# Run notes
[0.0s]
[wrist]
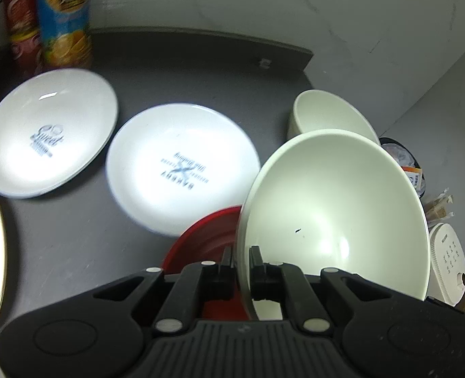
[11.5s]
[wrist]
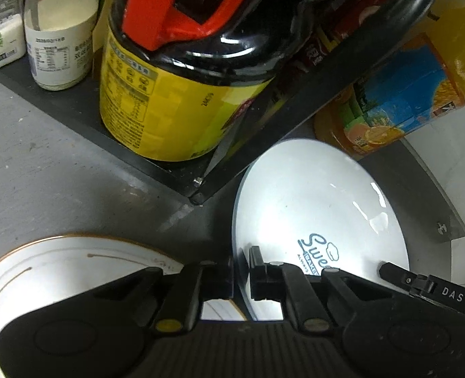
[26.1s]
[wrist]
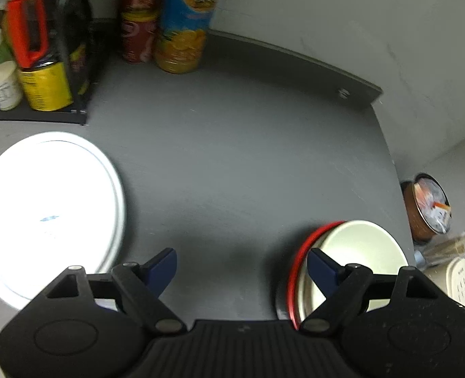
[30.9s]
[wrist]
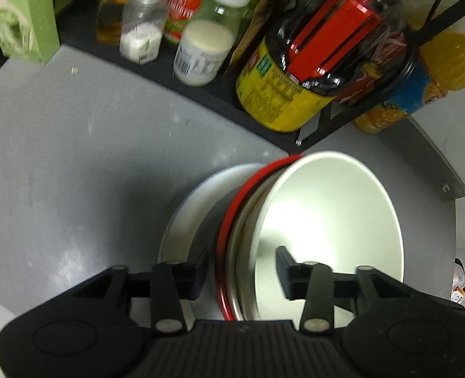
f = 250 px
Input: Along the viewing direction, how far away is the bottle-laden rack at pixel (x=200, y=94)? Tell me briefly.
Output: 27.2 cm or so.
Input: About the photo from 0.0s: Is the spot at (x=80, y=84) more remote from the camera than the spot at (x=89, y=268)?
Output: Yep
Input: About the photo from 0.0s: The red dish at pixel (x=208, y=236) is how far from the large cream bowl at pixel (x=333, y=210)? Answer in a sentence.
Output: That's roughly 10.7 cm.
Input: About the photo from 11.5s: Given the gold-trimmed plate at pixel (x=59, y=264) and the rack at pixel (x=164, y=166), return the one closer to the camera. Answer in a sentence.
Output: The gold-trimmed plate is the nearer one.
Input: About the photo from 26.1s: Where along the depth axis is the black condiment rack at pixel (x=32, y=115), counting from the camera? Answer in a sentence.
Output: It's about 26.9 cm away.
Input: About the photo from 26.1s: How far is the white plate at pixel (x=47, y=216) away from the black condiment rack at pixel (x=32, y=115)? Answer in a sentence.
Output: It's about 16.2 cm.
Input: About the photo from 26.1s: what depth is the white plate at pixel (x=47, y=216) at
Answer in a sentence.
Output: It's about 23.6 cm away.
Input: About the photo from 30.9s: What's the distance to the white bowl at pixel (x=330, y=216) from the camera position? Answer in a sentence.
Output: The camera is 20.5 cm from the white bowl at pixel (x=330, y=216).
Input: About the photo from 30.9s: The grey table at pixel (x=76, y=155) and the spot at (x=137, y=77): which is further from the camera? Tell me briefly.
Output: The spot at (x=137, y=77).
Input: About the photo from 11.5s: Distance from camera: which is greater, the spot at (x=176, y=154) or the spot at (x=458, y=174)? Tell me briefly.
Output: The spot at (x=458, y=174), I'd say.
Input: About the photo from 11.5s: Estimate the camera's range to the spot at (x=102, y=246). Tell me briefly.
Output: Estimated at 12.6 cm.
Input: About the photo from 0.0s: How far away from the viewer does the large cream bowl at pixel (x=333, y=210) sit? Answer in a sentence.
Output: That's 19.7 cm.
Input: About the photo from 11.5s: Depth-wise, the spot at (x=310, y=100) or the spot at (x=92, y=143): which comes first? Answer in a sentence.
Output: Pretty sure it's the spot at (x=310, y=100).
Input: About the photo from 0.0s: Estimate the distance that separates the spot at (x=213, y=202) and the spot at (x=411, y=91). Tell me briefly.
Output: Approximately 78.8 cm.
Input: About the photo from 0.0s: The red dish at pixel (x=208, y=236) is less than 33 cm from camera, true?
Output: Yep
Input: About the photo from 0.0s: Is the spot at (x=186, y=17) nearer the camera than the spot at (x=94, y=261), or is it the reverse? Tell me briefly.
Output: The spot at (x=94, y=261), I think.
